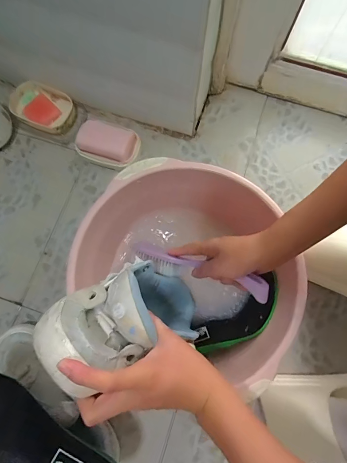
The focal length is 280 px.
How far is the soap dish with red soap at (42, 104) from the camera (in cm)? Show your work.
Edge pixels: (10, 93), (74, 121)
Real span ≈ 13.8 cm
Span in the image = sqrt((74 - 10)^2 + (121 - 93)^2) = 70 px
Distance = focal length * real span / span in the image = 280 * 13.8 / 70 = 55.2 cm
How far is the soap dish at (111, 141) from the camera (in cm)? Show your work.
Edge pixels: (76, 134), (138, 154)
Real span ≈ 12.3 cm
Span in the image = sqrt((138 - 76)^2 + (154 - 134)^2) = 65 px
Distance = focal length * real span / span in the image = 280 * 12.3 / 65 = 53.0 cm
